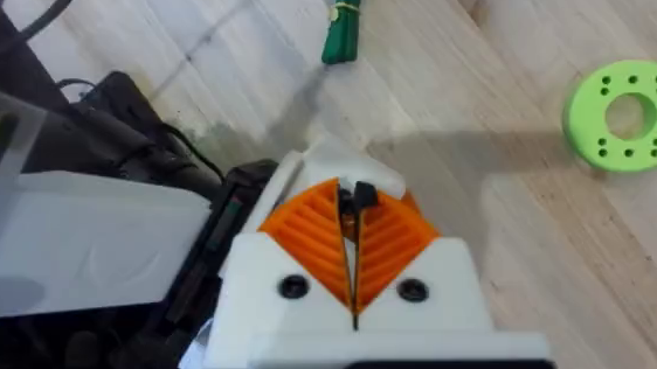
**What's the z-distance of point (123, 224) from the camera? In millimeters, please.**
Around 184 millimeters.

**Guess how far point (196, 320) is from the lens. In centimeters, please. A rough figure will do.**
Point (196, 320) sits about 23 centimeters away.

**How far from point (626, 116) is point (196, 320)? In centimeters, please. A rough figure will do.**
About 36 centimeters apart.

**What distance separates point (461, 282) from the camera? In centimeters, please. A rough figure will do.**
Somewhere near 13 centimeters.

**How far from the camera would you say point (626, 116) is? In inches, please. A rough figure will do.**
13 inches from the camera.

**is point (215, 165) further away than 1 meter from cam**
No

